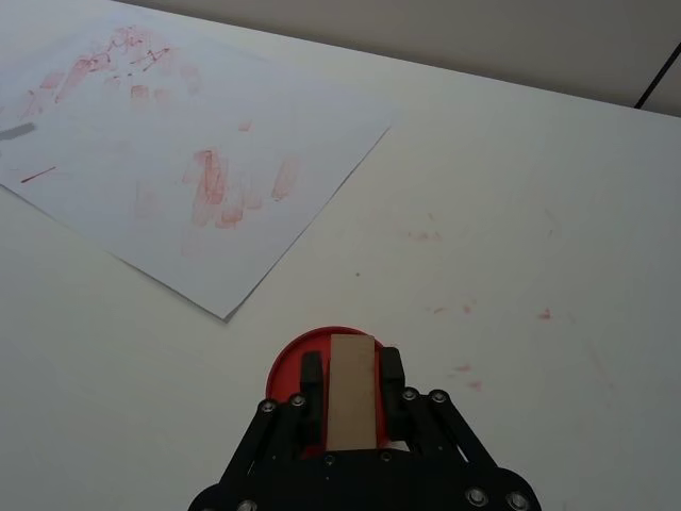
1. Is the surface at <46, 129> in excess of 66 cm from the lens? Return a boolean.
False
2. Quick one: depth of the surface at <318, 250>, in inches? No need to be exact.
Estimated at 10 in.
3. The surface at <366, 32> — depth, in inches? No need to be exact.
It's about 14 in away.
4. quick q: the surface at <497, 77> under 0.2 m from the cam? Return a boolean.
False
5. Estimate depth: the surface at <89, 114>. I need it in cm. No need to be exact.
30 cm from the camera.
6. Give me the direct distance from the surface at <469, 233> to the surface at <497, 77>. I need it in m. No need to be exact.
Somewhere around 0.18 m.
